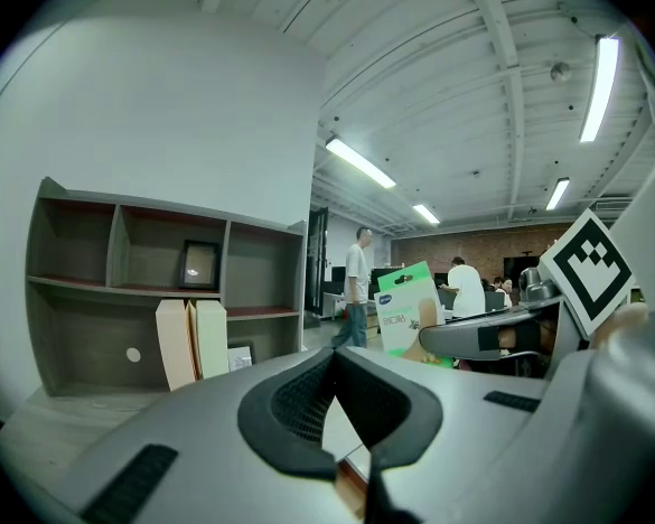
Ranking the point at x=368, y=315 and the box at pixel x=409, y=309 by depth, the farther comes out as the point at x=368, y=315.
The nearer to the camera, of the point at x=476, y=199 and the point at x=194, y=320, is the point at x=194, y=320.
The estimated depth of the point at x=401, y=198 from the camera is 2.94 m.
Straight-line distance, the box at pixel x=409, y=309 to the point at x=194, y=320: 0.38 m.
